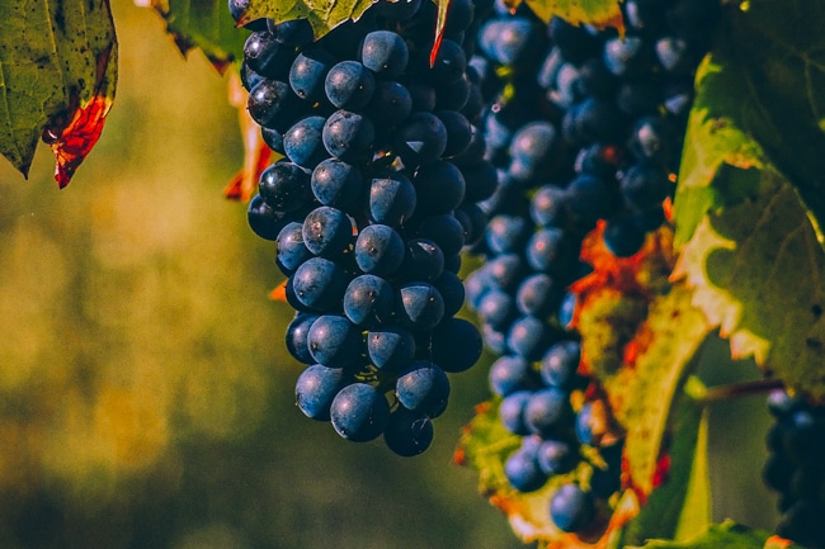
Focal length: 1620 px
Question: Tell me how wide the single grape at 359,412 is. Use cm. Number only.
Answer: 1.3

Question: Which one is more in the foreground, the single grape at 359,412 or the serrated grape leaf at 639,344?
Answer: single grape

